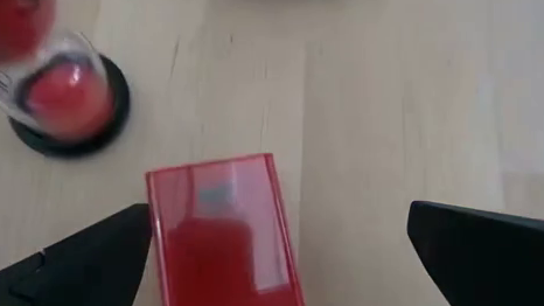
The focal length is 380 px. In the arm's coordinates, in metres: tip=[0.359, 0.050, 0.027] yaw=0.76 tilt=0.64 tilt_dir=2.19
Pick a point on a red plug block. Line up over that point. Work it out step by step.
Red plug block: at (222, 244)
Spot straight below the gripper: (275, 224)
Offset right in the image ≈ -0.018 m
Offset up in the image ≈ -0.007 m
Image right, in the arm's axes = (cos(yaw), sin(yaw)) = (cos(0.76), sin(0.76)) = (0.725, 0.689)
Image up, in the arm's axes = (-sin(yaw), cos(yaw)) = (-0.689, 0.725)
Move = offset right × image right + offset up × image up = -0.018 × (0.725, 0.689) + (-0.007) × (-0.689, 0.725) = (-0.008, -0.017) m
Target = tip + move = (0.359, 0.050) + (-0.008, -0.017) = (0.351, 0.033) m
Length of the move = √((-0.008)² + (-0.017)²) = 0.019 m
Lined up already (within 0.02 m)? 0.019 < 0.02, so yes
